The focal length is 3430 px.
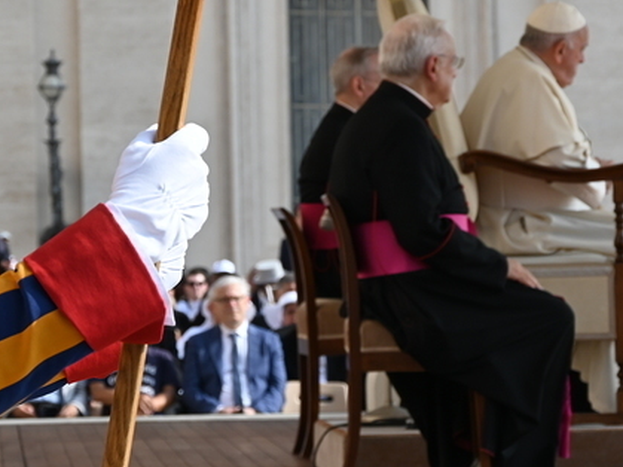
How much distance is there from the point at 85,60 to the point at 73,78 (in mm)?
261

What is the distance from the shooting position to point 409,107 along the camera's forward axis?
420 inches

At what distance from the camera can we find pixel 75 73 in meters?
33.4

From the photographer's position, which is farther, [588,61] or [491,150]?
[588,61]

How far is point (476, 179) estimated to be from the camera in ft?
39.7

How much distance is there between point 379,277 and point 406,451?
733 mm

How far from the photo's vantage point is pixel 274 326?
77.4 ft

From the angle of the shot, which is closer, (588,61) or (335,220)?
(335,220)

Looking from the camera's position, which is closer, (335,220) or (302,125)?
(335,220)

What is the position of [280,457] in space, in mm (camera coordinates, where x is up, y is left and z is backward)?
(-801, 112, -12268)

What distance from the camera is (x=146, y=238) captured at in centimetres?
327

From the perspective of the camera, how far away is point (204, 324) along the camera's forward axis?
21518mm

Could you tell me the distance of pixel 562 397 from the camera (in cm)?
1041

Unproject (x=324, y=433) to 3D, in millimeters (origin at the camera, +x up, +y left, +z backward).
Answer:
(-653, -44, -11198)

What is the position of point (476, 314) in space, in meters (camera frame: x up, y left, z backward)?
(-0.24, -0.50, -10.33)

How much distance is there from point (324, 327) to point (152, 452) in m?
1.22

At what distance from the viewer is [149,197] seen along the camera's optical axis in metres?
3.30

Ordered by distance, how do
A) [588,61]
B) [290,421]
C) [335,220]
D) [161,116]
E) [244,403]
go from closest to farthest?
[161,116] → [335,220] → [290,421] → [244,403] → [588,61]

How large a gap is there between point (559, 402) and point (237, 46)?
2379 centimetres

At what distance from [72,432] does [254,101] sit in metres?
20.2

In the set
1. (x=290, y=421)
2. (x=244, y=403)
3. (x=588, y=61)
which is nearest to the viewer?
(x=290, y=421)

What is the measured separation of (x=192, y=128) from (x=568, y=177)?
8.07 meters

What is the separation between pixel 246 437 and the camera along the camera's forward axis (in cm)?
1355
